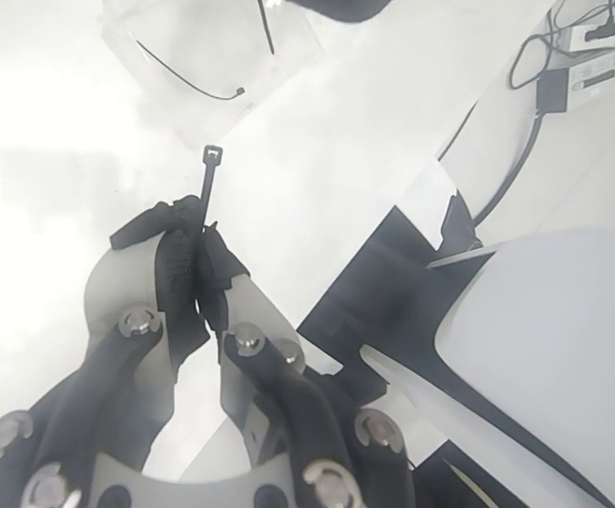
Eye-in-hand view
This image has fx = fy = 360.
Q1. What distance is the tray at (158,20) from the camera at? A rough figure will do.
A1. I'd say 208 millimeters.

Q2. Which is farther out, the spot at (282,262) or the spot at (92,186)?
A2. The spot at (282,262) is the farther one.

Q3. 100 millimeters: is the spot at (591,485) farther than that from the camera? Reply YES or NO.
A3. YES

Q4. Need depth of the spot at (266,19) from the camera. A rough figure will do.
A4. That's 246 millimeters.

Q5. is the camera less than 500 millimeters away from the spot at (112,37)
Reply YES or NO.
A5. YES

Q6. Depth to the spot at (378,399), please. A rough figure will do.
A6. That's 1001 millimeters.

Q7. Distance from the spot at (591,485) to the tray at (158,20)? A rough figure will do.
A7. approx 398 millimeters

